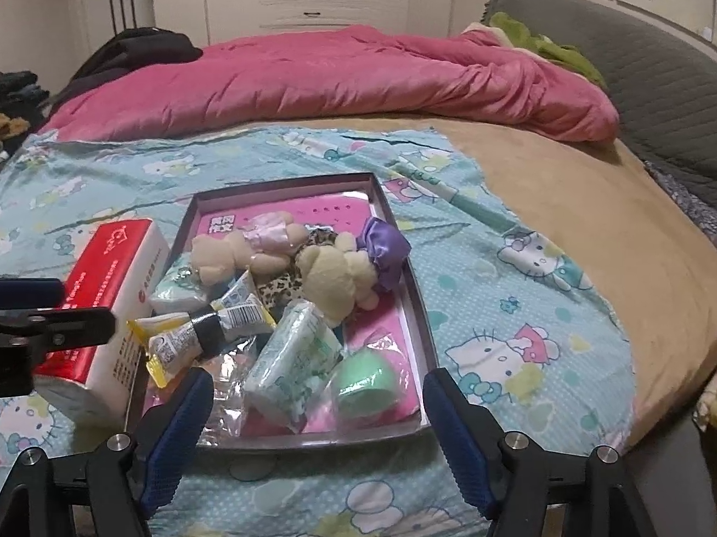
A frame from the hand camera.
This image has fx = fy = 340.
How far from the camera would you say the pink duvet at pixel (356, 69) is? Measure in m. 0.615
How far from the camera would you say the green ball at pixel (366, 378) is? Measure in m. 0.201
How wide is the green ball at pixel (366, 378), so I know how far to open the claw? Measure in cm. 4.0
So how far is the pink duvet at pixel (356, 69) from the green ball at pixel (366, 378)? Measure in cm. 66.0
